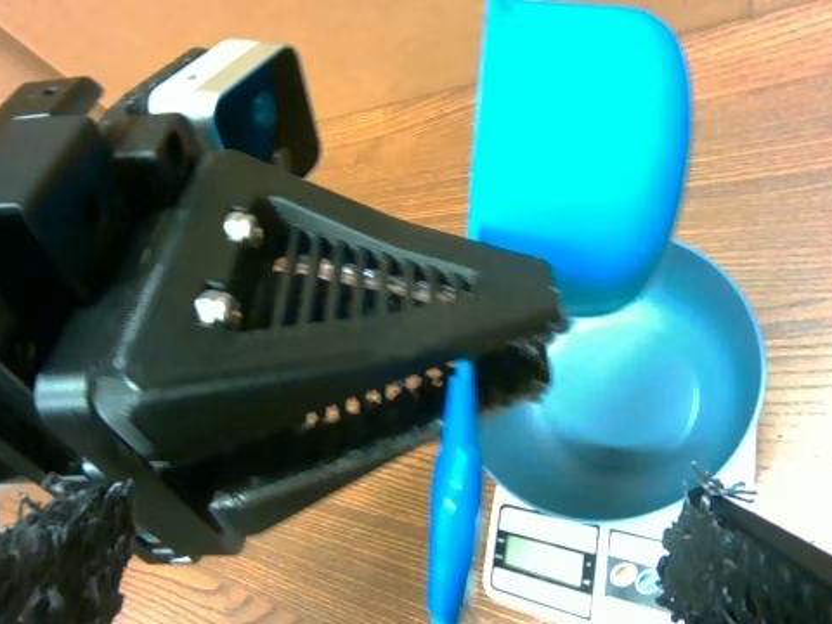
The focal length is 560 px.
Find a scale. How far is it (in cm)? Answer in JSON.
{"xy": [569, 555], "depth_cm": 35.3}
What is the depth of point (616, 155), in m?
0.11
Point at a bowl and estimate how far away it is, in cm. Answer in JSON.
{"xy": [673, 382], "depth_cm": 34.4}
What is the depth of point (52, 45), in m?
0.71
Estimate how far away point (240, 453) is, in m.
0.12
